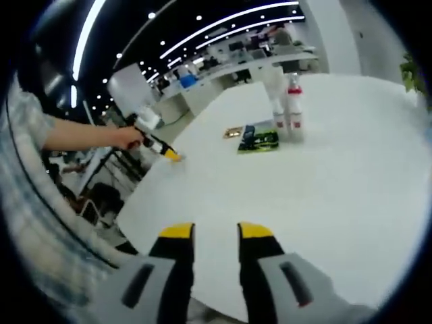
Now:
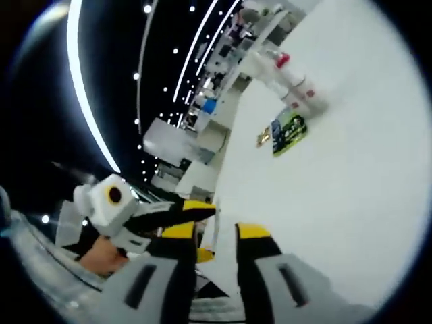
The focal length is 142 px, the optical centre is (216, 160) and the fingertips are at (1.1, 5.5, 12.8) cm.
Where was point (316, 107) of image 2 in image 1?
[294, 136]
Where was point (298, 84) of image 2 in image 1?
[294, 113]
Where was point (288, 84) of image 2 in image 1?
[286, 108]
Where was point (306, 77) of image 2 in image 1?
[302, 112]
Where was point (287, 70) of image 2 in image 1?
[294, 99]
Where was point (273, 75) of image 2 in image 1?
[280, 95]
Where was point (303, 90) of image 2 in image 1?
[294, 119]
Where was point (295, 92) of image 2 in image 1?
[287, 116]
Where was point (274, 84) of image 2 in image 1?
[276, 101]
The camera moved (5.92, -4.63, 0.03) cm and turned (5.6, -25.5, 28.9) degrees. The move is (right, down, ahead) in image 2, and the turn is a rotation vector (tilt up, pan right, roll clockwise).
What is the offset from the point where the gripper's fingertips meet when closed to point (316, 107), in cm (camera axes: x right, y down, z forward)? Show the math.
Match in image 1: (294, 136)
Lens distortion: too large to triangulate
Depth by eye ≈ 21.7 cm
Right of the camera ≈ 20.1 cm
Down from the camera ≈ -10.7 cm
Offset = (right, down, depth) − fingertips = (20.1, -10.7, 21.7) − (1.1, 5.5, 12.8) = (19.0, -16.2, 8.9) cm
Would closing now pinch that exact spot? no
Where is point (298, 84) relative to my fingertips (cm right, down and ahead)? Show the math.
Match in image 1: (294, 113)
Lens distortion: too large to triangulate
Depth by eye ≈ 19.5 cm
Right of the camera ≈ 14.8 cm
Down from the camera ≈ -13.7 cm
Offset = (right, down, depth) − fingertips = (14.8, -13.7, 19.5) − (1.1, 5.5, 12.8) = (13.7, -19.2, 6.7) cm
Would closing now pinch that exact spot? no
